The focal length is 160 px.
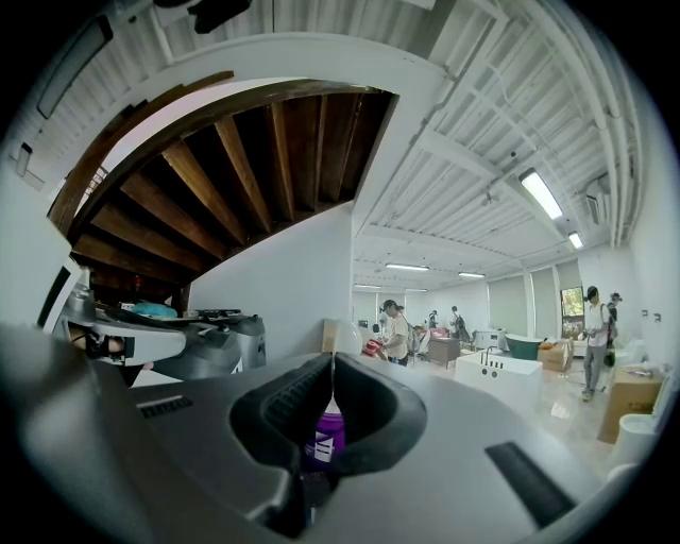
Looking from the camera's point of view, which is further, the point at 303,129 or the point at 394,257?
the point at 394,257

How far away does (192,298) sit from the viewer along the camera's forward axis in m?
1.361

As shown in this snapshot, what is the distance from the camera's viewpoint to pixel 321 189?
1528 millimetres

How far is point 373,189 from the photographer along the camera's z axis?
4.727 feet

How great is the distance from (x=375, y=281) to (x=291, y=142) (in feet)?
14.745

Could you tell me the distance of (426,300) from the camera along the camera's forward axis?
4.937 meters

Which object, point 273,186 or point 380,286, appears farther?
point 380,286

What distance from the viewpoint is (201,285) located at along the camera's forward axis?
54.89 inches

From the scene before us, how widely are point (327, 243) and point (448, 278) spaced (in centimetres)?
432.4

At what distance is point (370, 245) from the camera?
3.310 metres

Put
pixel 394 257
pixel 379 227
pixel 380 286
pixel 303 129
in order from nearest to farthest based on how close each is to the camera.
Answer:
pixel 303 129
pixel 379 227
pixel 394 257
pixel 380 286

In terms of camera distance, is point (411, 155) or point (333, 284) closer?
point (411, 155)

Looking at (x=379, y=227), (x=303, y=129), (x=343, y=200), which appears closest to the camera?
(x=303, y=129)

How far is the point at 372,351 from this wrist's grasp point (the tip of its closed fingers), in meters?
0.944

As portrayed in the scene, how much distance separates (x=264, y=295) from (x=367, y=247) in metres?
2.440

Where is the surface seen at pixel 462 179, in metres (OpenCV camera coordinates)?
(1.391, -1.065, 1.329)

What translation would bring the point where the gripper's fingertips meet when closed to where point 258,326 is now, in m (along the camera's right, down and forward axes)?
(-0.569, 0.326, 0.999)

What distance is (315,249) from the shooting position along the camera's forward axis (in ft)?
5.582

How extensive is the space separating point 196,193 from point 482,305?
6.167 meters

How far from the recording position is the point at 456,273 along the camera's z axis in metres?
4.093

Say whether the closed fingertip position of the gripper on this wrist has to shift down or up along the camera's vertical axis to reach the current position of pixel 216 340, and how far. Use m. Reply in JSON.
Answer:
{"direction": "down", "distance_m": 0.156}

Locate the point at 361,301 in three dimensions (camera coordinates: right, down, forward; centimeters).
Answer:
(89.8, 87.7, 547.5)

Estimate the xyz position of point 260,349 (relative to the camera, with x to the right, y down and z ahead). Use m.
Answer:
(-0.576, 0.563, 1.110)

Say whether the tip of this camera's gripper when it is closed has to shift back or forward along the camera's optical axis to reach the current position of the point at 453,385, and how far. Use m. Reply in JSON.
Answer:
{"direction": "back", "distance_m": 0.049}

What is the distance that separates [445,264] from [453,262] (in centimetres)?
20.9

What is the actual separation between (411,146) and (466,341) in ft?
16.995

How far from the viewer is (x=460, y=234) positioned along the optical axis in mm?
2463
